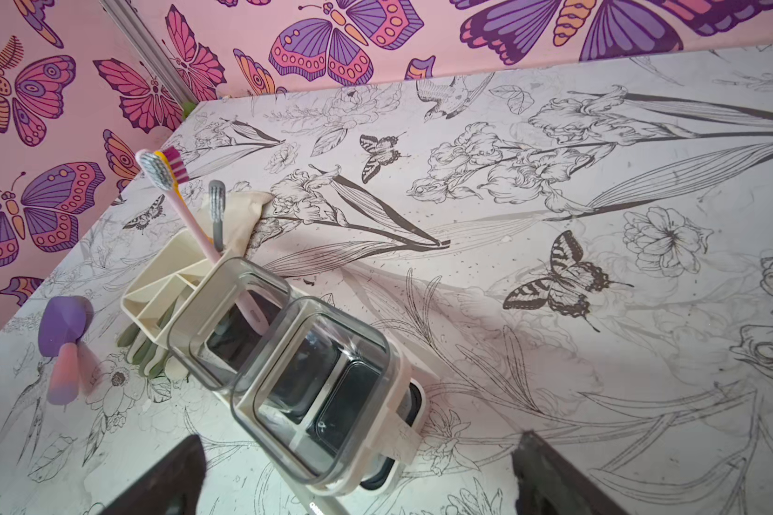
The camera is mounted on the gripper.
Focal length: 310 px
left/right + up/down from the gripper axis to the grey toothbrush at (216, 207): 0.096 m to the left, then 0.032 m up
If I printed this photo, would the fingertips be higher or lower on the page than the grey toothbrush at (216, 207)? lower
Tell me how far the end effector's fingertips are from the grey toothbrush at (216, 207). 0.174 m
